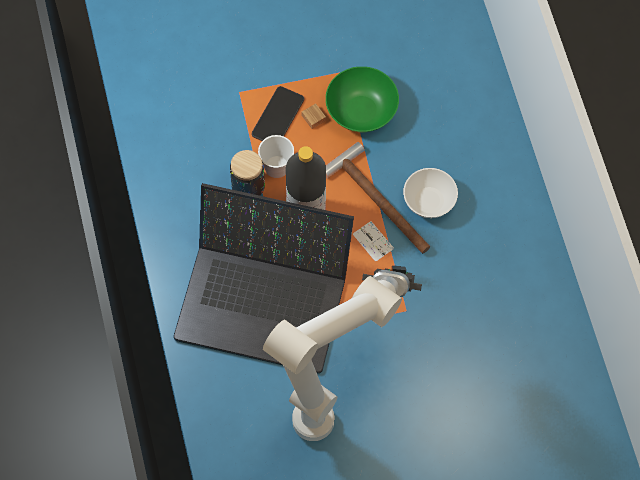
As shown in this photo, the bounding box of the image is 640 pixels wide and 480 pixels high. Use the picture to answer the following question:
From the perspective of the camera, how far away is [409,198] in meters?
3.868

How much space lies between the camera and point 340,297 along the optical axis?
148.74 inches

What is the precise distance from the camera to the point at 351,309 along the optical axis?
3.186m

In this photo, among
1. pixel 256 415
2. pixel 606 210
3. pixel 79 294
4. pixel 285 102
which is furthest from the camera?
pixel 79 294

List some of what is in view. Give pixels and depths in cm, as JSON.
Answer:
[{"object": "block", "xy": [313, 116], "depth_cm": 394.6}, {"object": "bottle", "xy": [306, 179], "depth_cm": 362.8}]

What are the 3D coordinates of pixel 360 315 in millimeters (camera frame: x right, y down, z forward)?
(77, 143, 3196)

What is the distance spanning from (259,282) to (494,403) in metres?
0.588

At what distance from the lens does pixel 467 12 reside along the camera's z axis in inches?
160.86

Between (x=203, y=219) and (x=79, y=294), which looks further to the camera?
(x=79, y=294)

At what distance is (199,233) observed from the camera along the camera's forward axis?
3.786m

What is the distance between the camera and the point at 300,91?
3.998 metres

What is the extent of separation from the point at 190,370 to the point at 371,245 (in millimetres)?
501

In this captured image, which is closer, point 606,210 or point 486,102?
point 606,210

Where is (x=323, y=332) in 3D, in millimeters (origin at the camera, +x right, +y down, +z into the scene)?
(6, 170, 3113)

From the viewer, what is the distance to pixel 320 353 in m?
3.724

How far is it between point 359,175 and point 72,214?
1072 mm

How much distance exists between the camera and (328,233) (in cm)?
369.0

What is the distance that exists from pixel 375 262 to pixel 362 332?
17.1cm
